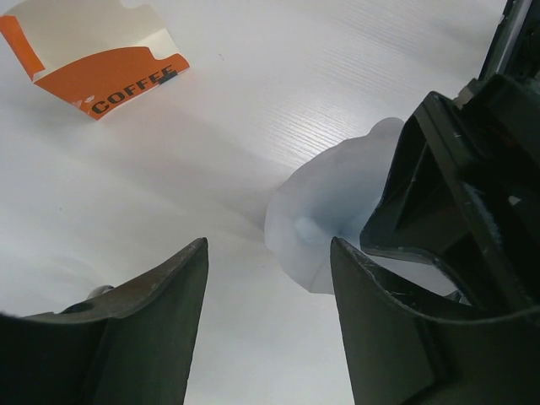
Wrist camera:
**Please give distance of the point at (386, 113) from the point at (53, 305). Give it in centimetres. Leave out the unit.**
45.5

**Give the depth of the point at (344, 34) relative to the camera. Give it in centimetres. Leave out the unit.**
40.9

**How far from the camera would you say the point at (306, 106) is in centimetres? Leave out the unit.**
40.2

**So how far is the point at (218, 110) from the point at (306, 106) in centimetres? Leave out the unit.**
10.7

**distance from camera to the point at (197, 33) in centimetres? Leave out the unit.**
39.4

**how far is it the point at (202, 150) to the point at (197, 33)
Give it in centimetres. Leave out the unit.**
14.2

